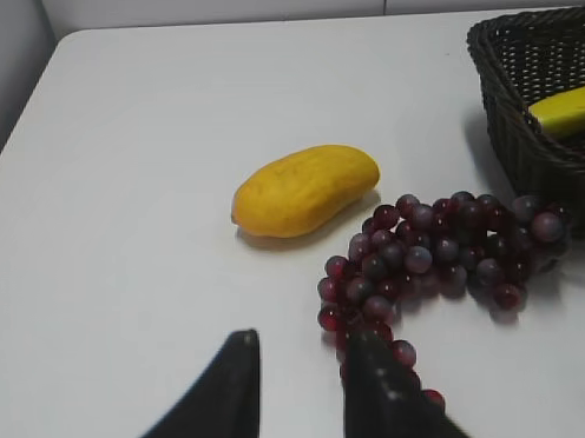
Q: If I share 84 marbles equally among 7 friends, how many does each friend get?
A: Each friend gets 12 marbles.
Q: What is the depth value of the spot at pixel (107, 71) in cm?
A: It's 62.4 centimetres away.
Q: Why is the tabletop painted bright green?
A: It isn't green; it's white.
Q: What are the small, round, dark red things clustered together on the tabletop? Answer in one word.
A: Grapes
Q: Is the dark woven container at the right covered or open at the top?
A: Open at the top
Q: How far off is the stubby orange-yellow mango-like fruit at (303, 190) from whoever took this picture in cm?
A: Roughly 41.8 centimetres from the viewpoint.
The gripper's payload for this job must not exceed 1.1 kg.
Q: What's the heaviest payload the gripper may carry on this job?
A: The payload limit is 1.1 kg.
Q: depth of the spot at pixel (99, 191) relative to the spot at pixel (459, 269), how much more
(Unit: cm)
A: That's about 9.3 centimetres.
